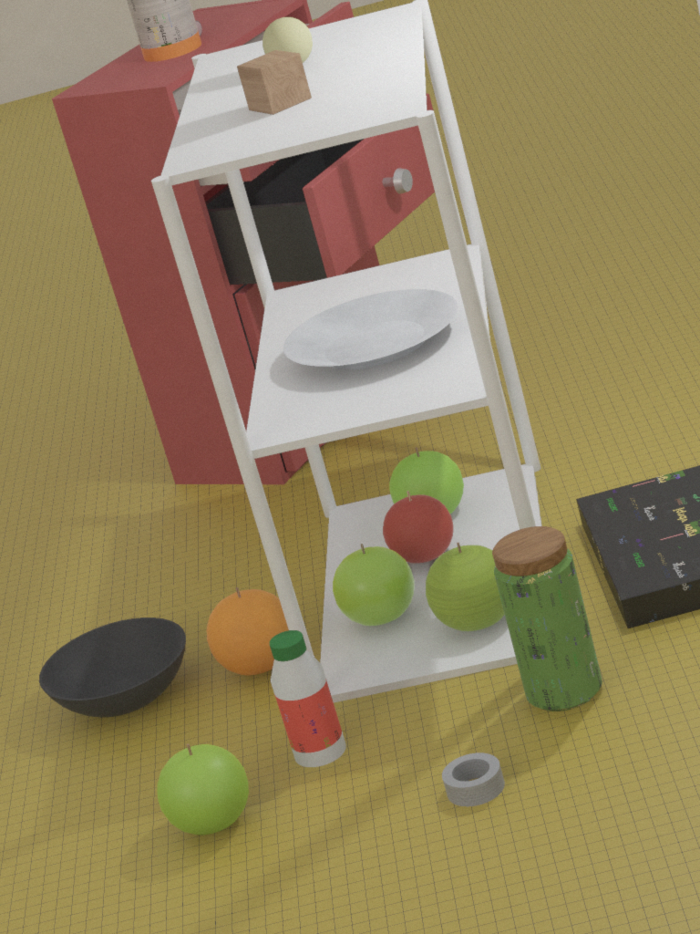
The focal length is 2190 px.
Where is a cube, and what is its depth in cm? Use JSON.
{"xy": [274, 82], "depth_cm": 187.6}
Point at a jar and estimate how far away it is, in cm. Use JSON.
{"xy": [546, 618], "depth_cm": 184.5}
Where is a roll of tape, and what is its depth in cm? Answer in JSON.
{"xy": [477, 787], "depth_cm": 178.8}
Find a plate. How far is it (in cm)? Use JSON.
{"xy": [371, 329], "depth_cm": 207.3}
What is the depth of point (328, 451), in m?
2.515
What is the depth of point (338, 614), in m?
2.136
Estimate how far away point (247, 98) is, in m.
1.909
